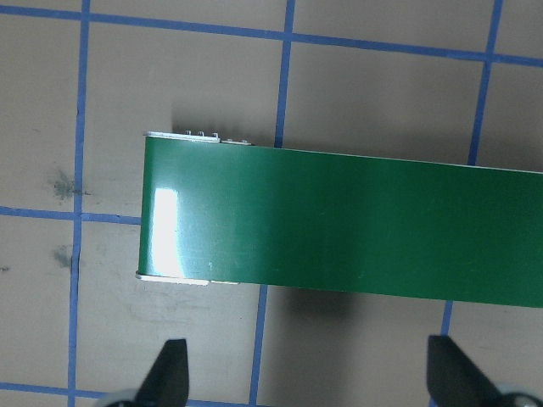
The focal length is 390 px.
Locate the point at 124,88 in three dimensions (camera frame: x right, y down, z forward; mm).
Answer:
(-184, -137, 476)

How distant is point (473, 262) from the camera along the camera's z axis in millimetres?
433

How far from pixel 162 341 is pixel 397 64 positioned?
1.511 ft

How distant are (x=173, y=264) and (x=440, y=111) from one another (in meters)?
0.367

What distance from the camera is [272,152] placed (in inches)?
16.46

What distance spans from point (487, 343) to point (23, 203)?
2.057ft

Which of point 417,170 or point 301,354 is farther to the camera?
point 301,354

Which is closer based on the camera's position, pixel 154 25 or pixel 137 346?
pixel 154 25

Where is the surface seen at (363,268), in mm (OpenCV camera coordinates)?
(96, 74, 431)

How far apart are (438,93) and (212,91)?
0.276 m

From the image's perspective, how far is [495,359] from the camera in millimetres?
522

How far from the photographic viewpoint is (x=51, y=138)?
0.482m

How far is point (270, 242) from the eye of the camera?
428 mm

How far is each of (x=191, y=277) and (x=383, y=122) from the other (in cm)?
29.5

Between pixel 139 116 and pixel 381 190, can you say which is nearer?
pixel 381 190

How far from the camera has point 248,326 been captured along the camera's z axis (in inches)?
20.19

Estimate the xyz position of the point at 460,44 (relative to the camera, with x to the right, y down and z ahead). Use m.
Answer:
(0.223, -0.190, 0.475)

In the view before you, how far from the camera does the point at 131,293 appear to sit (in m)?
0.506

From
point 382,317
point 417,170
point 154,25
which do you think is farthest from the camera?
point 382,317

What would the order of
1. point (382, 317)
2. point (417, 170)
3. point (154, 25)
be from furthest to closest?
1. point (382, 317)
2. point (154, 25)
3. point (417, 170)

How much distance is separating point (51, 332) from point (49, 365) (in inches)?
1.83

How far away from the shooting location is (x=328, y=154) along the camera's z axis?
0.419m

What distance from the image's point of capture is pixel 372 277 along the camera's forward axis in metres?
0.432
